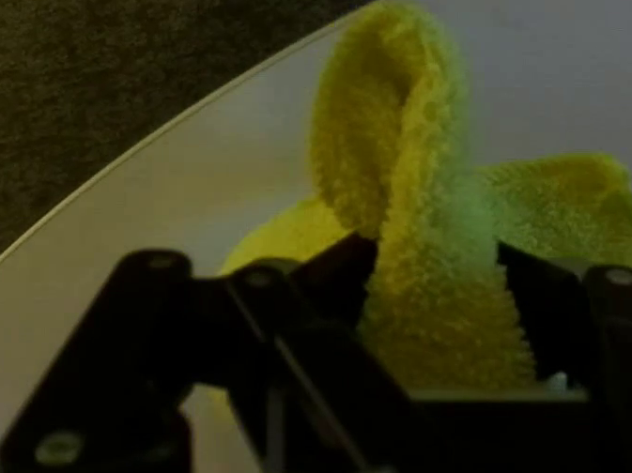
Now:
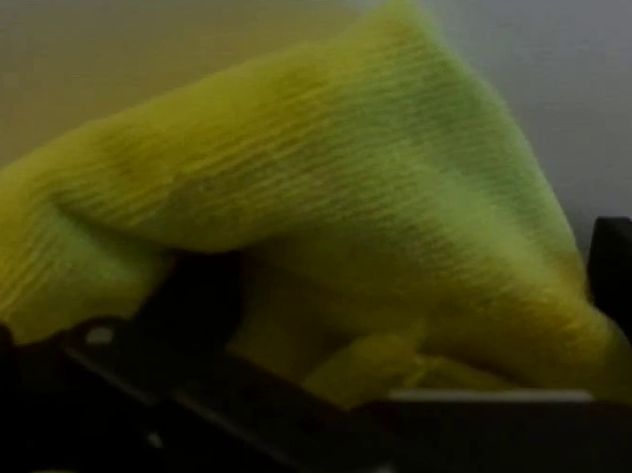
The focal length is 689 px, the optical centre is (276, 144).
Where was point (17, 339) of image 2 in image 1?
on the gripper
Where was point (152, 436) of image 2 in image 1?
on the gripper
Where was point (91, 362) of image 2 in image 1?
on the gripper
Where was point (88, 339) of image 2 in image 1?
on the gripper
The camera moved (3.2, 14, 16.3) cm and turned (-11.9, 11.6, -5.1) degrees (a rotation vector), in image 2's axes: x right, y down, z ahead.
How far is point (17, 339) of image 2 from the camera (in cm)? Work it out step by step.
Match in image 1: it moves with the camera, so can't triangulate
Depth by eye ≈ 10.3 cm
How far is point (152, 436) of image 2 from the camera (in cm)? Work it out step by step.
Match in image 1: it moves with the camera, so can't triangulate
Depth by eye ≈ 10.2 cm
